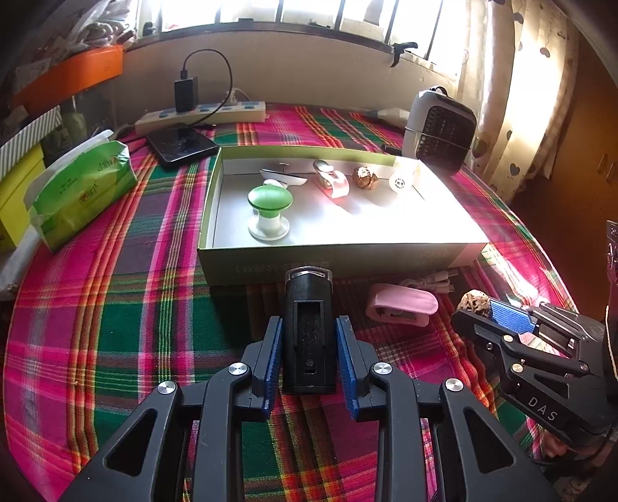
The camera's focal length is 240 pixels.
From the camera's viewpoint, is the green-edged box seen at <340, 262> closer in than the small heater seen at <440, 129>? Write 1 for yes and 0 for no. 1
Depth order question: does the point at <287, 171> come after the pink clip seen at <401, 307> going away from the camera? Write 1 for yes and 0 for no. 1
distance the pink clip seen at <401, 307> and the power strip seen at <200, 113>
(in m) It's about 0.424 metres.
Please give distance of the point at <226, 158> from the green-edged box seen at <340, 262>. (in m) approx 0.164 metres
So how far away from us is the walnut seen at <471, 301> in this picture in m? Around 0.139 metres.
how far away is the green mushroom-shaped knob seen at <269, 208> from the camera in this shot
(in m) Roughly 0.160 metres from the viewpoint.
